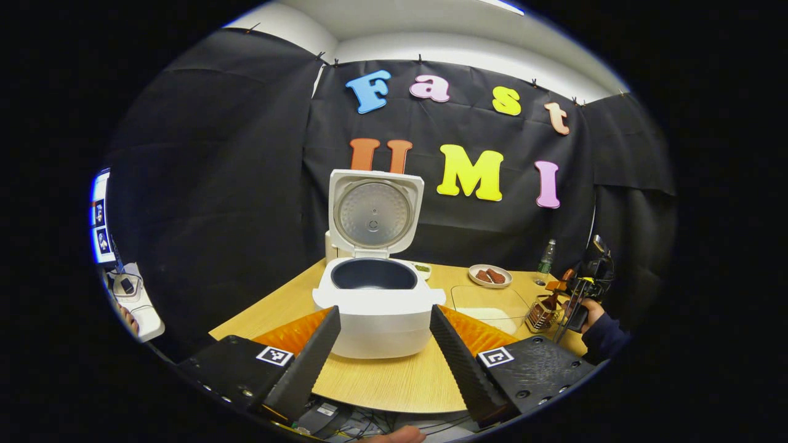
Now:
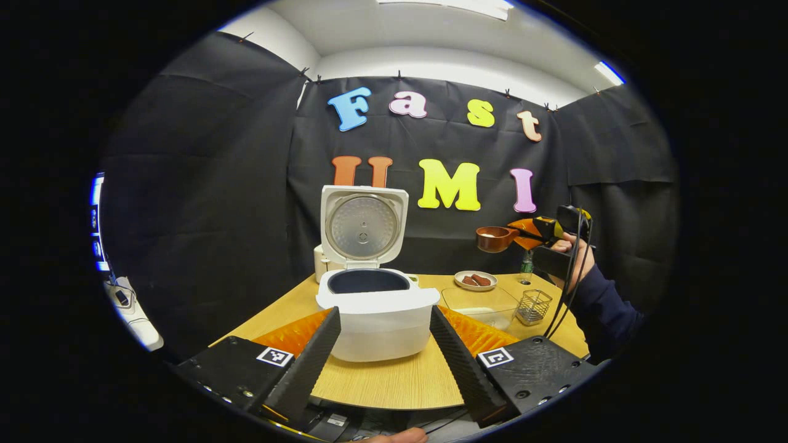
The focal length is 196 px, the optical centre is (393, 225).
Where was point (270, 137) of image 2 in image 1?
[285, 119]
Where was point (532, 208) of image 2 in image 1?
[555, 203]
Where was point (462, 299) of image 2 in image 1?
[473, 297]
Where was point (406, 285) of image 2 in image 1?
[413, 282]
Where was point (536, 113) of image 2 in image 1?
[564, 106]
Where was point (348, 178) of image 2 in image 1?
[366, 160]
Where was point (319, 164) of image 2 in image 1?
[337, 146]
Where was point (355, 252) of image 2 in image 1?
[364, 240]
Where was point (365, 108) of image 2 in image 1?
[385, 91]
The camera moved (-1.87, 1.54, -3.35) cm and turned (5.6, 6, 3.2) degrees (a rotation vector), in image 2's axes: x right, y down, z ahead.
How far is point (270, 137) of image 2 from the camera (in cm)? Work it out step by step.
In image 1: (285, 119)
Lens distortion: too large to triangulate
Depth ≈ 72.1 cm
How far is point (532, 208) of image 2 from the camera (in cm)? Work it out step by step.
In image 1: (555, 203)
Lens distortion: too large to triangulate
Depth ≈ 92.3 cm
